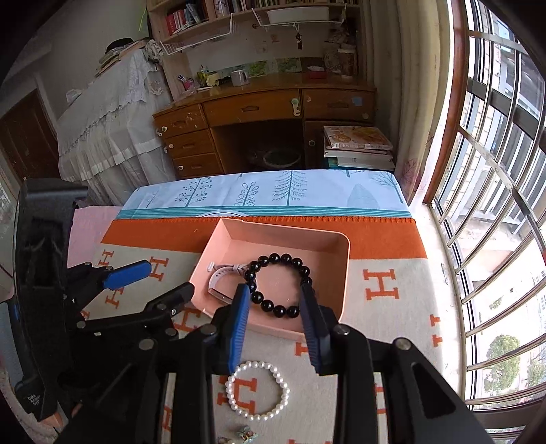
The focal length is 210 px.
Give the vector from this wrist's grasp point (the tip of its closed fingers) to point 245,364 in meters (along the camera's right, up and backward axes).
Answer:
(-0.034, -0.112, -0.077)

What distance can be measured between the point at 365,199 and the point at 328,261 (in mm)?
149

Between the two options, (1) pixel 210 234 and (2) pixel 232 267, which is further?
(1) pixel 210 234

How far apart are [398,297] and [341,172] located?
10.70 inches

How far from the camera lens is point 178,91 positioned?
1.063 meters

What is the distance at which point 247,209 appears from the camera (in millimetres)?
368

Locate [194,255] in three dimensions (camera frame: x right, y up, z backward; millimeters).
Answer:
(-128, -33, -318)

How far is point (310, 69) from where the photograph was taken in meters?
1.007

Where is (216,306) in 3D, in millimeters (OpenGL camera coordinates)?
(-73, -92, -250)

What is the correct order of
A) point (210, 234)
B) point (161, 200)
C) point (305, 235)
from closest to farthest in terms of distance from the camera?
point (305, 235), point (210, 234), point (161, 200)

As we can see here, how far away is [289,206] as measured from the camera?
358mm

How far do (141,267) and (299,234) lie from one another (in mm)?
193

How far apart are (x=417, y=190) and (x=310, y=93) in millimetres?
615

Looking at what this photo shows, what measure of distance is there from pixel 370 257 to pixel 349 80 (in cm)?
97.9

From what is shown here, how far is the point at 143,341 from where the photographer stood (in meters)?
0.063

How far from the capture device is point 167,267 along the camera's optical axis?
1.022 ft

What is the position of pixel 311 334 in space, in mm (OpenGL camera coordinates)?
(16, -43, -82)

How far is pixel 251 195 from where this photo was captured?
391 millimetres

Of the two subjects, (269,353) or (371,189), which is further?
(371,189)

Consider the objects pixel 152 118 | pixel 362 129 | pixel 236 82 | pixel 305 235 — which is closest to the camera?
pixel 305 235

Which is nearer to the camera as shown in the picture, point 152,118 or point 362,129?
point 362,129

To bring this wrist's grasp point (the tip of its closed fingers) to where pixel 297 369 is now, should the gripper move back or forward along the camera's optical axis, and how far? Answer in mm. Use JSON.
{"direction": "forward", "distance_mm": 68}

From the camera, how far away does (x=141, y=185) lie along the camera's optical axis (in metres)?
1.224

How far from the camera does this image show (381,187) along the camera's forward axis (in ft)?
1.169

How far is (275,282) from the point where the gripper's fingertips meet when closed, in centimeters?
14.1

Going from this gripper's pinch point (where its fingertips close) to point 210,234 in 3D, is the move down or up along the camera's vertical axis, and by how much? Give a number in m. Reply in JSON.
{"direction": "up", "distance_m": 0.038}

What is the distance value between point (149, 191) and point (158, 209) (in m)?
0.113
